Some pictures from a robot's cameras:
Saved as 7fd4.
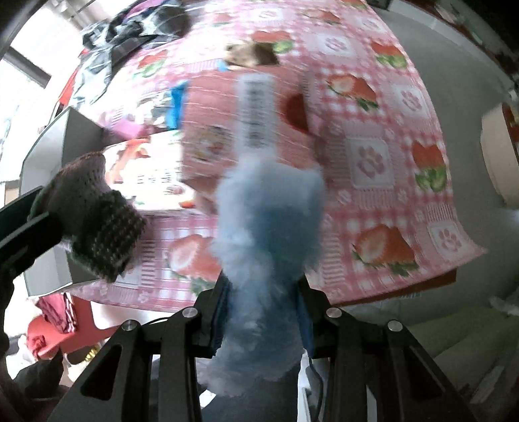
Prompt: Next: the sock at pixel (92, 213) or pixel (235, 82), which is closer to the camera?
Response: The sock at pixel (92, 213)

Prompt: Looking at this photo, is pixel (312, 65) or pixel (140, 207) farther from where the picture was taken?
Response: Pixel (312, 65)

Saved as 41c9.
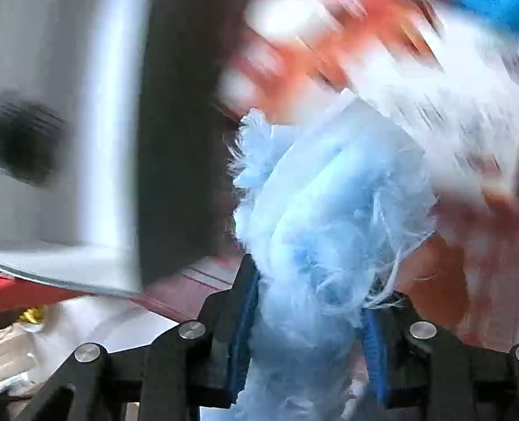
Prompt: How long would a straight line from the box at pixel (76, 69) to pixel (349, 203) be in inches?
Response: 12.1 in

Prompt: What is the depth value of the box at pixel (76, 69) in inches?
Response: 11.2 in

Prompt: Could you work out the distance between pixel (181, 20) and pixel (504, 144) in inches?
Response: 7.8 in

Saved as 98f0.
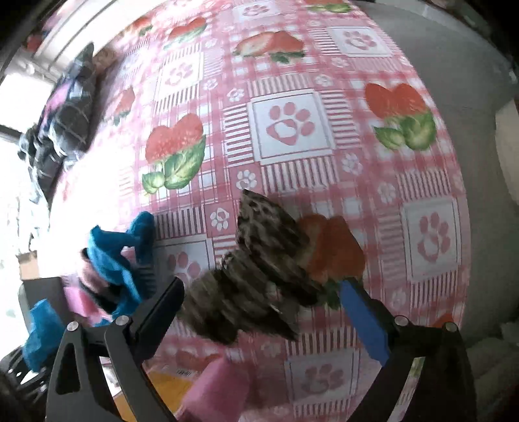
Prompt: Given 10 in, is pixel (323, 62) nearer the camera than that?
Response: Yes

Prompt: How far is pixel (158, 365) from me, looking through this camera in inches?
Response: 6.7 in

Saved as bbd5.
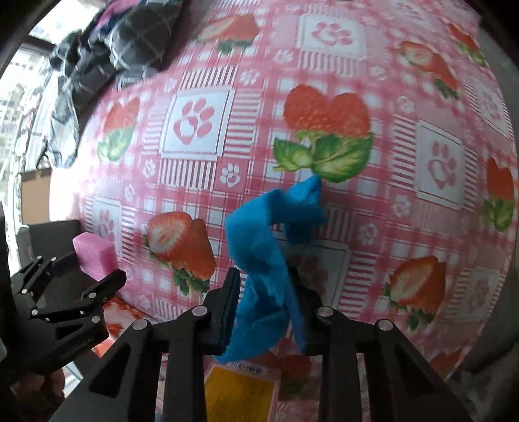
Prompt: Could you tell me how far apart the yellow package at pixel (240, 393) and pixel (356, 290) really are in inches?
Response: 5.6 in

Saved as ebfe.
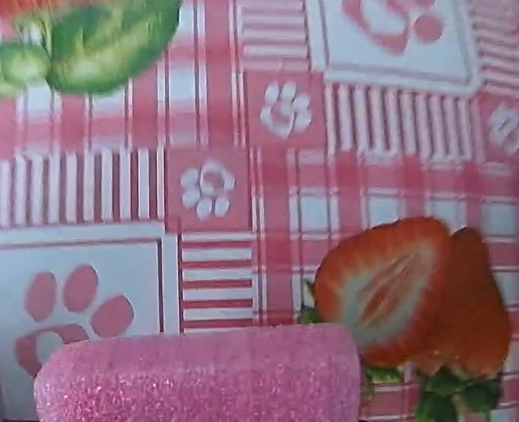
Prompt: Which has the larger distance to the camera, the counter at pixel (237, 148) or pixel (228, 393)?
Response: The counter at pixel (237, 148)

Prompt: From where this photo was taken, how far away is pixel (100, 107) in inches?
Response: 6.3 in

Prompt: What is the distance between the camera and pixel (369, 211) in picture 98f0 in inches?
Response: 5.9 in

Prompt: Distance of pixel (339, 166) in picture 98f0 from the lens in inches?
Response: 6.1 in

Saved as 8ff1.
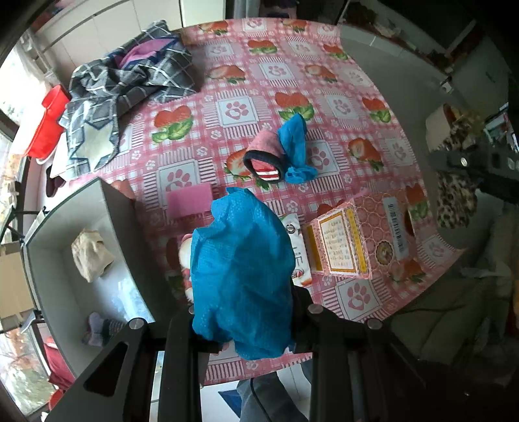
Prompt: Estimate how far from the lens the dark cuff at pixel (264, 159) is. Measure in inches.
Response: 10.5 in

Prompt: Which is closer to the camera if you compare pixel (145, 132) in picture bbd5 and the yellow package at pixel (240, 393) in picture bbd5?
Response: The yellow package at pixel (240, 393) in picture bbd5

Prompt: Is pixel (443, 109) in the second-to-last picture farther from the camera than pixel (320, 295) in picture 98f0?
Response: Yes

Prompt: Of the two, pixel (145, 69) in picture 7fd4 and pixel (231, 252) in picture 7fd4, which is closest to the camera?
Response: Pixel (231, 252) in picture 7fd4

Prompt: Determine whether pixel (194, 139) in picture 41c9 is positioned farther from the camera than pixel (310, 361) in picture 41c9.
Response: Yes

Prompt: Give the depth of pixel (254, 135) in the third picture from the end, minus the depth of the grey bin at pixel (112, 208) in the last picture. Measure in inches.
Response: -1.6 in

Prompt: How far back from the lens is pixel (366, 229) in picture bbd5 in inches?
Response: 5.8 in

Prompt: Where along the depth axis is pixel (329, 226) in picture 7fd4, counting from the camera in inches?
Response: 9.5 in

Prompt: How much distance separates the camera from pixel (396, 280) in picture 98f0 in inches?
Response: 5.5 in

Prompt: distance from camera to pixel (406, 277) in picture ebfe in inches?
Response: 6.5 in

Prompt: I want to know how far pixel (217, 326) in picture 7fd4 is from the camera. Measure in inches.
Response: 2.9 in

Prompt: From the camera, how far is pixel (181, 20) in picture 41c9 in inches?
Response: 7.5 in

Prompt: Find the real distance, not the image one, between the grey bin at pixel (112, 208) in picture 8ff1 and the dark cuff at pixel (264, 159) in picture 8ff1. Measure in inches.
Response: 8.3 in

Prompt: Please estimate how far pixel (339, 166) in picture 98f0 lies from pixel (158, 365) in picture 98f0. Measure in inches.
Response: 11.4 in

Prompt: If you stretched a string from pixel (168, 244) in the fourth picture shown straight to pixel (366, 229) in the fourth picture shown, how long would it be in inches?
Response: 7.1 in

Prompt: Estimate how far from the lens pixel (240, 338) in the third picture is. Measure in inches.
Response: 6.4 in

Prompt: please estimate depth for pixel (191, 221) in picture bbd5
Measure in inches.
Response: 6.8 in

